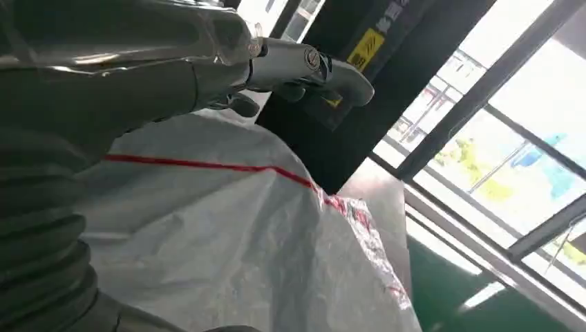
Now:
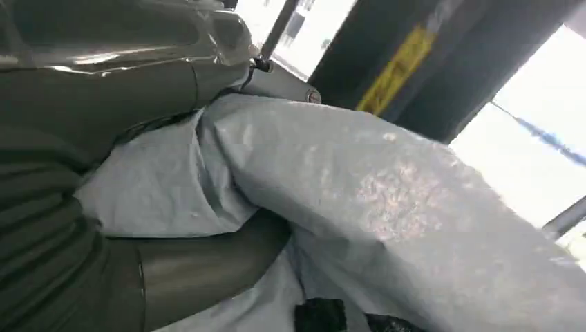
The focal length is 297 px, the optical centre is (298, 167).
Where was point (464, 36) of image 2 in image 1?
[409, 33]
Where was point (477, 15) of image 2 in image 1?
[419, 17]
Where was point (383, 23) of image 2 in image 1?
[347, 21]
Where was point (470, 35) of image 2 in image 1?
[413, 32]
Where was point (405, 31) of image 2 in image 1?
[364, 28]
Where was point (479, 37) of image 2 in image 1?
[420, 34]
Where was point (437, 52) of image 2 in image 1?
[389, 45]
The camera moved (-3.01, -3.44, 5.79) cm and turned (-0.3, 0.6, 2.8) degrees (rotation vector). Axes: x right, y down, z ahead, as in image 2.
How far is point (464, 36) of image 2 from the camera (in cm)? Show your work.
Match in image 1: (409, 33)
Lens distortion: small
Without the rotation = (409, 33) rotated by (0.3, -0.6, -2.8) degrees = (399, 26)
Shift in x = 399 - 464 = -65 px
Pixels from centre = 399 - 298 = 101 px
Depth = (focal length * move right - pixels from centre * move ahead) / shift = (297 * (-3.01) - 101 * 5.79) / (-65) = (-893.97 - 584.79) / (-65) = -1478.76 / (-65) = 22.8 cm
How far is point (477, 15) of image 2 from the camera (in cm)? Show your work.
Match in image 1: (419, 17)
Lens distortion: small
Without the rotation = (419, 17) rotated by (0.3, -0.6, -2.8) degrees = (408, 10)
Shift in x = 408 - 477 = -69 px
Pixels from centre = 408 - 298 = 110 px
Depth = (focal length * move right - pixels from centre * move ahead) / shift = (297 * (-3.01) - 110 * 5.79) / (-69) = (-893.97 - 636.9) / (-69) = -1530.87 / (-69) = 22.2 cm
